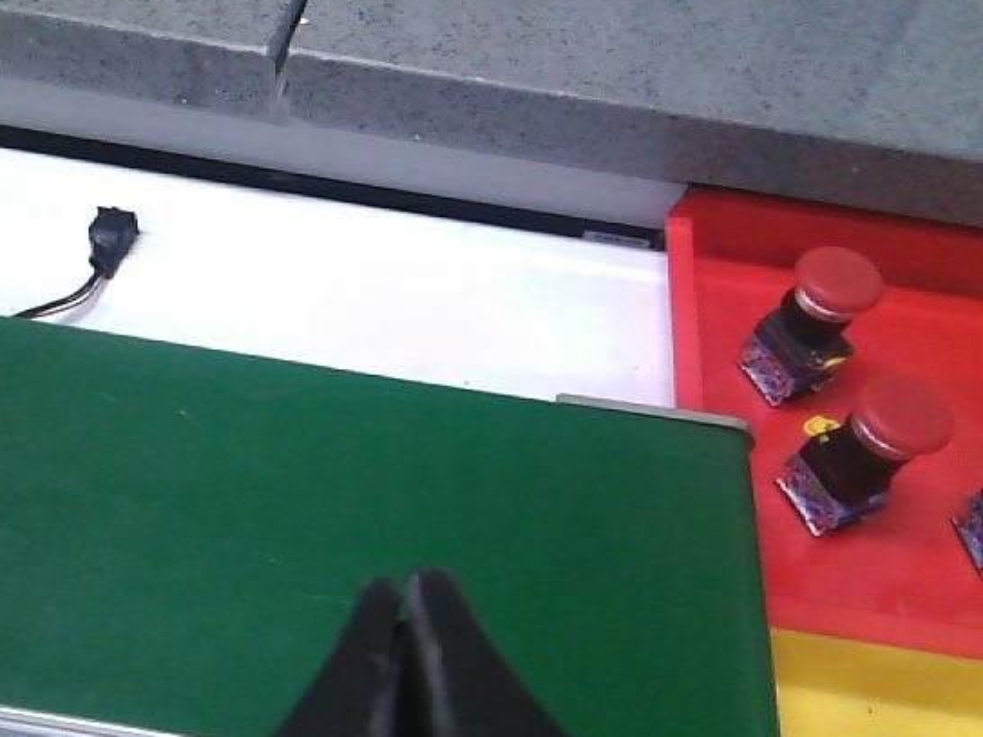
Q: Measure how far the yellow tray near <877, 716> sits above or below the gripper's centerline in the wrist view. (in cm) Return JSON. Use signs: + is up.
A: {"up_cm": -17.0}
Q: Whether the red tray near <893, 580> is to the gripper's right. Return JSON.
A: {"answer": true}
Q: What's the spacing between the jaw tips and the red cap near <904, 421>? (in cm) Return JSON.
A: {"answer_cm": 30.2}
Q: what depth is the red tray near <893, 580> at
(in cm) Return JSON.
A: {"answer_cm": 39.0}
